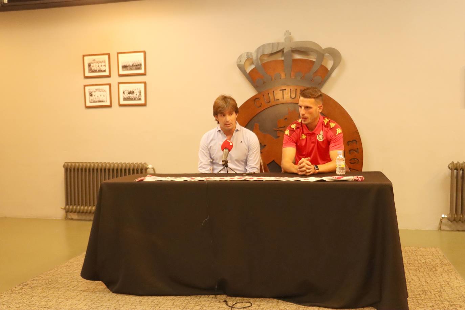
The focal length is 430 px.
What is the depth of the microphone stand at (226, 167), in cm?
272.5
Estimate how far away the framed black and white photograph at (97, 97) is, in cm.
503.1
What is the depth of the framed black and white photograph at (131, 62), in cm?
487.9
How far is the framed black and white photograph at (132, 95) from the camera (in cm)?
491.0
